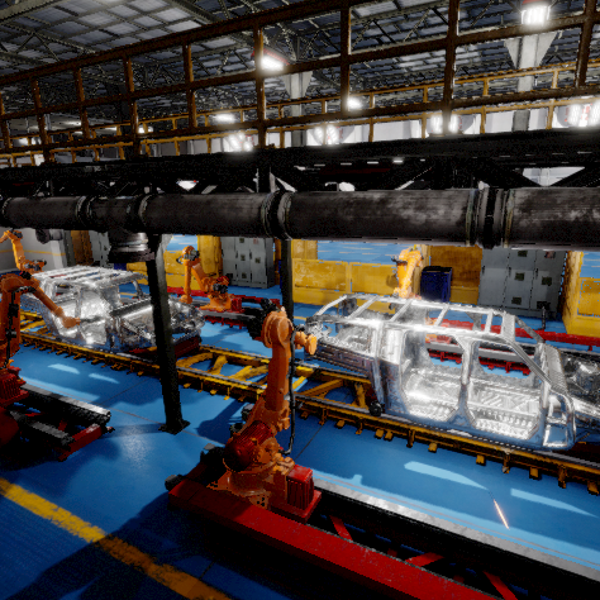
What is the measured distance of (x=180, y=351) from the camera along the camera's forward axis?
8.80 metres

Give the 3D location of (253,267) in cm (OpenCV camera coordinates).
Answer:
(-179, -126, 1579)

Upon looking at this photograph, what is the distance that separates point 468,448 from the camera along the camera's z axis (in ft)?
19.1

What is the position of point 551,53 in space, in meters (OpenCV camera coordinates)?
(10.80, -10.58, 17.25)

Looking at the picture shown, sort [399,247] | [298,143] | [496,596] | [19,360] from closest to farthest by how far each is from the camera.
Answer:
[496,596] < [19,360] < [298,143] < [399,247]

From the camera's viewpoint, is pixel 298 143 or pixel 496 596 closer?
pixel 496 596

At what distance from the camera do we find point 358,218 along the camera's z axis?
3.74 metres

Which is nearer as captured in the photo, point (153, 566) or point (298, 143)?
point (153, 566)

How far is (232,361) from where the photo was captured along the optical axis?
355 inches

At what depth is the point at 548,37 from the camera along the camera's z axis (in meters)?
11.3

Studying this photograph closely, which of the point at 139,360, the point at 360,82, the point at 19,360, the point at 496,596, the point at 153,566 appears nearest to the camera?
the point at 496,596

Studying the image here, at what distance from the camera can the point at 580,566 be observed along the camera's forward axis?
3.66 meters

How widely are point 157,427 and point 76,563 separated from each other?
99.3 inches

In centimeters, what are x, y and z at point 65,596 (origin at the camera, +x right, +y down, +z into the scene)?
(-227, 287, 395)

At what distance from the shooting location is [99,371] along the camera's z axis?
8871mm

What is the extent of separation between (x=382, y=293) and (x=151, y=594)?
976 centimetres

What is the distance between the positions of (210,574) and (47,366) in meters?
7.09

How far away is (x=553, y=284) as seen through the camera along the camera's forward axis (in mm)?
11213

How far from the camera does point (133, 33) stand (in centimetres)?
1437

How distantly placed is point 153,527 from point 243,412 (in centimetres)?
164

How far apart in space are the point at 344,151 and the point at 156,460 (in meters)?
4.93

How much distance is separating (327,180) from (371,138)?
2824 mm

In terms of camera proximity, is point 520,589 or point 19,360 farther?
point 19,360
